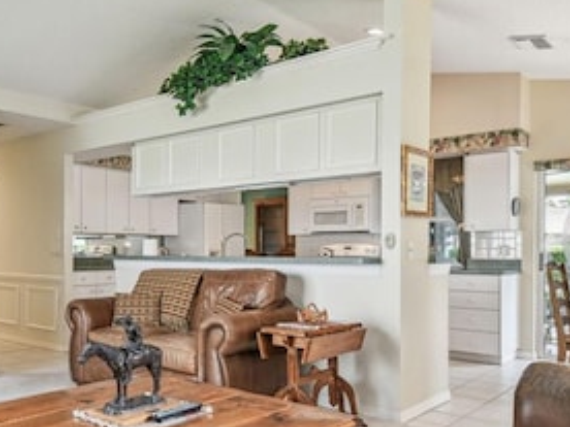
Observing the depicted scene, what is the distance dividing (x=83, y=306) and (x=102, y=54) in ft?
8.10

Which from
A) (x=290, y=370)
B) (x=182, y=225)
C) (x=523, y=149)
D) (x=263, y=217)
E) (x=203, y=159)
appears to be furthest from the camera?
(x=263, y=217)

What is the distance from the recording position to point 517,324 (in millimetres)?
6585

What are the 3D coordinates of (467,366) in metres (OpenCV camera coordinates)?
(1.69, 1.50, 6.01)

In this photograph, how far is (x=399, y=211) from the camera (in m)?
4.02

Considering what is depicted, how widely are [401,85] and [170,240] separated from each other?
4.78 m

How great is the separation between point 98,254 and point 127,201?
777mm

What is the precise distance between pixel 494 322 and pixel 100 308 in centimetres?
391

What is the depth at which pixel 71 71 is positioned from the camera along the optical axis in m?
5.45

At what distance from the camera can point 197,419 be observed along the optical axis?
6.68ft

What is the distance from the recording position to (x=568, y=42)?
5157mm

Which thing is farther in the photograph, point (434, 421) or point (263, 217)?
point (263, 217)

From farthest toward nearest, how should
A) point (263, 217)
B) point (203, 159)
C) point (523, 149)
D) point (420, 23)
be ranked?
point (263, 217) > point (523, 149) > point (203, 159) > point (420, 23)

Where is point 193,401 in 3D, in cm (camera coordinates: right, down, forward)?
(-37, 75, 225)

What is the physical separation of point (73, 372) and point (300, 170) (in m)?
2.33

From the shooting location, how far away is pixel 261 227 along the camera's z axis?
10.2 metres

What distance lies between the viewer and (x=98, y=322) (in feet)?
14.3

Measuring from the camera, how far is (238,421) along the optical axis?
205 cm

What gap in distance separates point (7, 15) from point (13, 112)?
1272mm

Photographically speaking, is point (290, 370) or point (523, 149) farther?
point (523, 149)

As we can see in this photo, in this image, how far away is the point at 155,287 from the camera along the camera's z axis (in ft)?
15.1

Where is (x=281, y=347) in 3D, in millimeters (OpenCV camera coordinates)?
(-46, 879, 3796)

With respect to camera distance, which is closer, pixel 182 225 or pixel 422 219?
pixel 422 219
